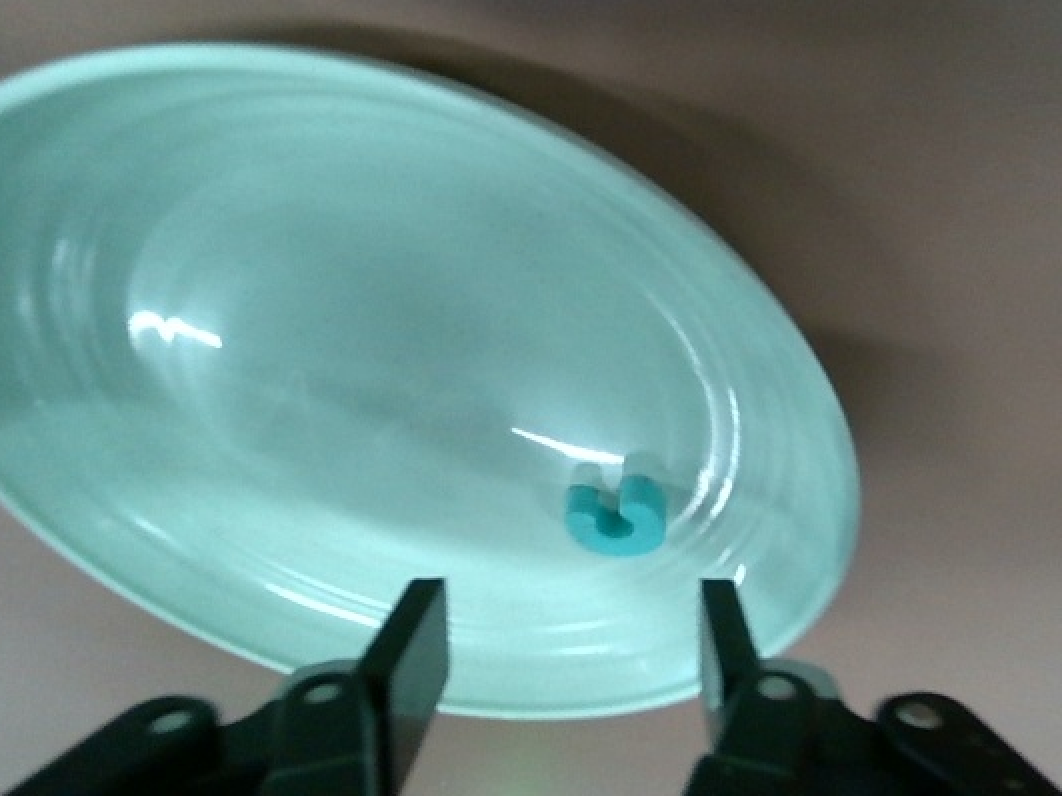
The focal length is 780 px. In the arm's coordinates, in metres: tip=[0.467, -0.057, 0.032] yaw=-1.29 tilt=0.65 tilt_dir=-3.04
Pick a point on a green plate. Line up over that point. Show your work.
Green plate: at (275, 337)
Spot straight below the gripper: (596, 484)
Error right in the image ≈ -0.072 m
Error up in the image ≈ 0.039 m
Image right, in the arm's axes = (cos(yaw), sin(yaw)) = (cos(-1.29), sin(-1.29)) = (0.277, -0.961)
Image up, in the arm's axes = (-sin(yaw), cos(yaw)) = (0.961, 0.277)
Move = error right · image right + error up · image up = -0.072 · (0.277, -0.961) + 0.039 · (0.961, 0.277) = (0.018, 0.080) m
New position = tip + move = (0.467, -0.057) + (0.018, 0.080) = (0.485, 0.023) m
Length of the move = √(0.018² + 0.080²) = 0.082 m
Lined up already (within 0.02 m)? 0.082 ≥ 0.02, so no
